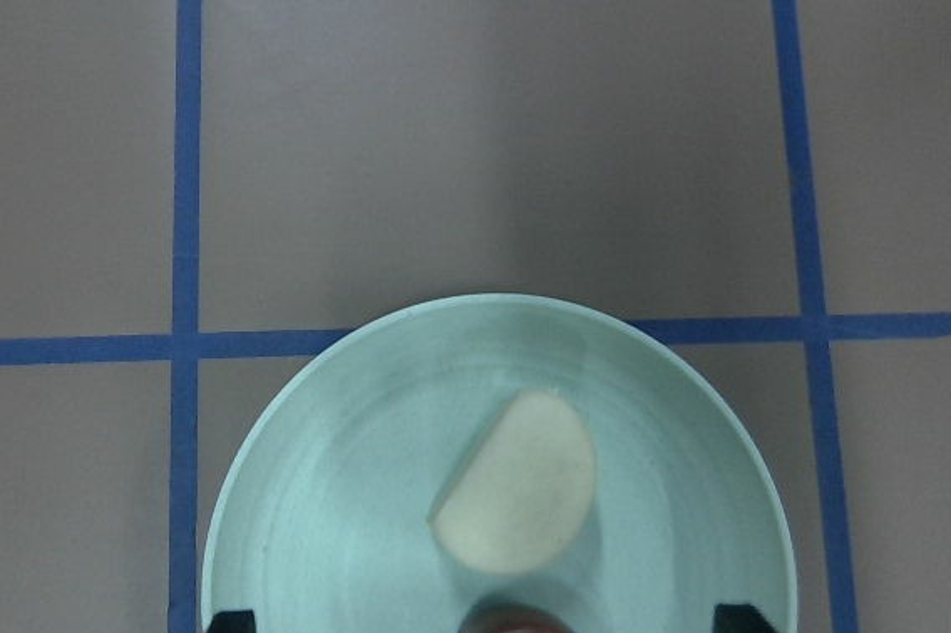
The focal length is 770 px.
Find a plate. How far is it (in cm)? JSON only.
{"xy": [320, 541], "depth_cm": 27.9}
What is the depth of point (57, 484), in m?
0.283
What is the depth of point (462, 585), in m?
0.280
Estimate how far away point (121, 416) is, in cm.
28.7
